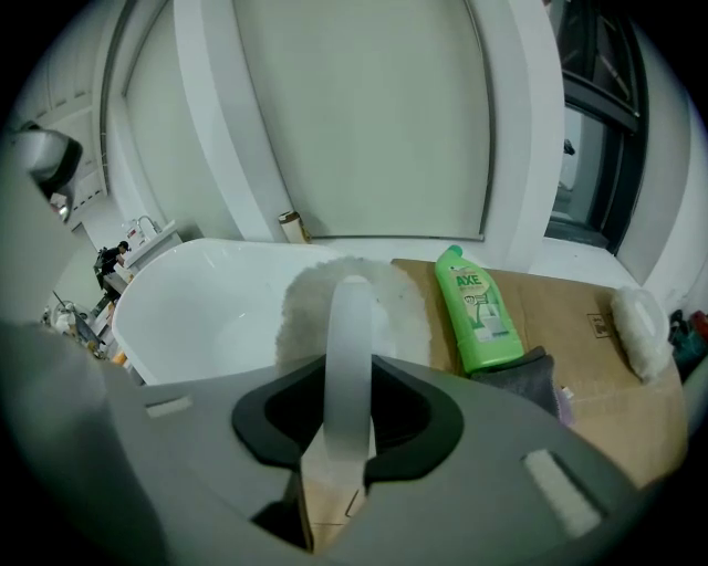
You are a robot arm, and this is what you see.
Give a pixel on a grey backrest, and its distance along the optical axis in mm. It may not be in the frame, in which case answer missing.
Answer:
missing
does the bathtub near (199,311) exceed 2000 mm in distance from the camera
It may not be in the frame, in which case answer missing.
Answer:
no
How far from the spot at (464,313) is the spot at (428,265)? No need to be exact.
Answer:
roughly 141 mm
